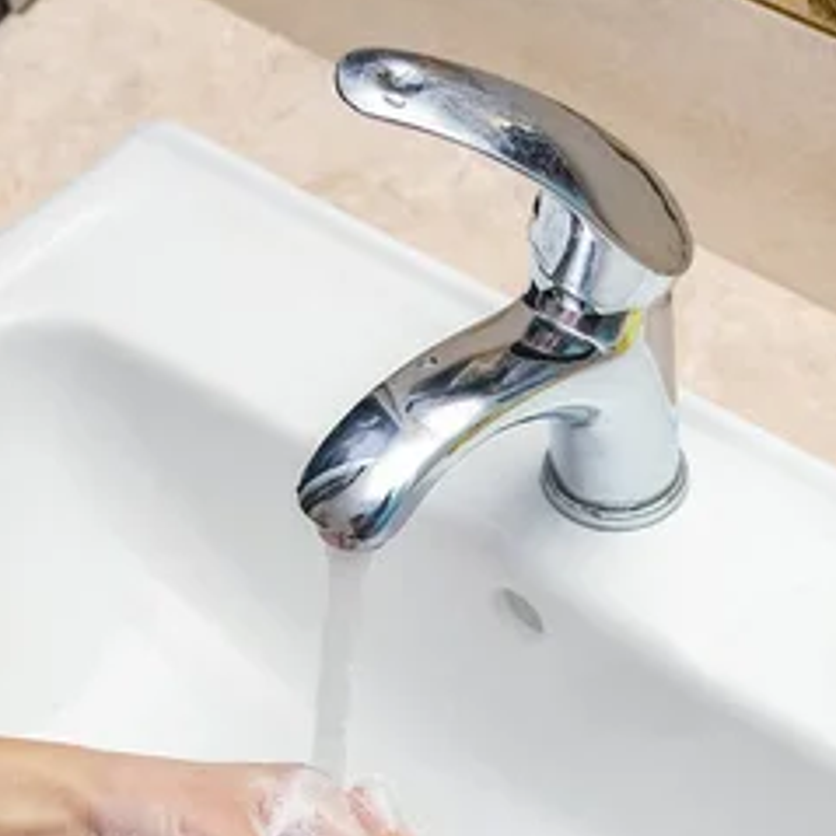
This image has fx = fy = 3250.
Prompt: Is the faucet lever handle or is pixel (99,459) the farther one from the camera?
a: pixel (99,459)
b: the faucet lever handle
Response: a: pixel (99,459)

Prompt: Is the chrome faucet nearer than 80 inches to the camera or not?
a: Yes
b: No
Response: a: Yes

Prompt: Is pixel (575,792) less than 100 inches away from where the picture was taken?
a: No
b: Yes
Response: b: Yes

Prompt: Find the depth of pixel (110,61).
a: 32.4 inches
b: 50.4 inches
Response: b: 50.4 inches

